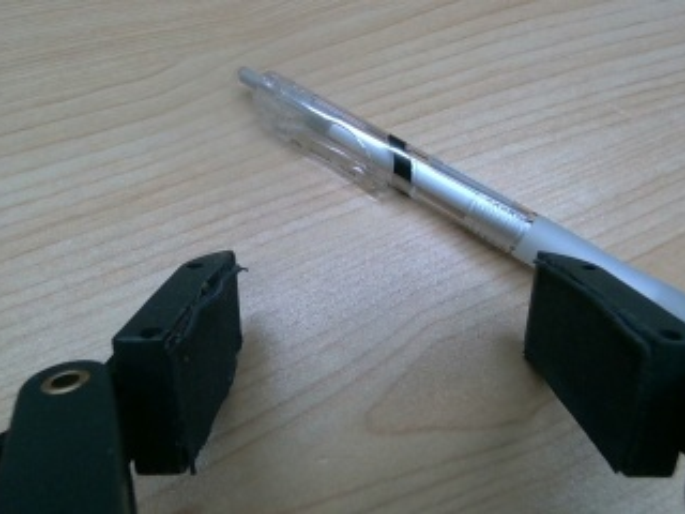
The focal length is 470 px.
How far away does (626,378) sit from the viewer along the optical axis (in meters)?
0.07

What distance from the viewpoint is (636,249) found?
0.12 m

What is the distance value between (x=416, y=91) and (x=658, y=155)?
74 millimetres

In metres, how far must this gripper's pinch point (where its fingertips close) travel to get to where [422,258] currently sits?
0.01

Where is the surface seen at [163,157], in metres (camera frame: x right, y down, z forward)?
(-0.052, -0.029, 0.134)

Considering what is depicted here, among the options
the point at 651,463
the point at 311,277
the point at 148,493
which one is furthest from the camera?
the point at 311,277

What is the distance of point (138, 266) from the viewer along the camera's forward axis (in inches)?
4.59

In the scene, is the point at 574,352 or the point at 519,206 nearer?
the point at 574,352

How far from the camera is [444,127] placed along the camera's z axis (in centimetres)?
14.1

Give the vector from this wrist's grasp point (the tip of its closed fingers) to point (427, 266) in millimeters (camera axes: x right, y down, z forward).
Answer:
(13, -5, 3)

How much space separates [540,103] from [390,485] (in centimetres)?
12.0

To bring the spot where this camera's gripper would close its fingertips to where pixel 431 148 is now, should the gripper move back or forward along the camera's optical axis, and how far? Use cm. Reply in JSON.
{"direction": "forward", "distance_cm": 2.3}

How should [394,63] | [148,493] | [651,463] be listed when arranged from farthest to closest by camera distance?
[394,63] → [148,493] → [651,463]

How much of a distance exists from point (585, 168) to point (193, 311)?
0.12 m

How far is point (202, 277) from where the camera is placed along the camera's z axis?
3.16 inches

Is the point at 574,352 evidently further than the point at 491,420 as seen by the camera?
No

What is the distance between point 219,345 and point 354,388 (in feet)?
0.11

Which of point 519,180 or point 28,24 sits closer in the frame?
point 519,180

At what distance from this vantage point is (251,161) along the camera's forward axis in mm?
134

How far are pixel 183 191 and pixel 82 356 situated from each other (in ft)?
0.16

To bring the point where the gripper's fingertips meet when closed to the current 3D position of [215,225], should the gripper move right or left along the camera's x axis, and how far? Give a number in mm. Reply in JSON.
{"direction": "left", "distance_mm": 42}

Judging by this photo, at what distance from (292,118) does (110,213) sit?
2.23 inches

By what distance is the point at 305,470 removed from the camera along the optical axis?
3.69 inches

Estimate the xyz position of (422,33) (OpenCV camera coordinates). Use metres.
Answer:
(0.028, -0.079, 0.164)

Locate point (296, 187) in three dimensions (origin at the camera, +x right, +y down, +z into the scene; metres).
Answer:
(-0.013, -0.019, 0.129)

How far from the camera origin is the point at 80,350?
0.347 feet

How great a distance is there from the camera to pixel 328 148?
0.434 ft
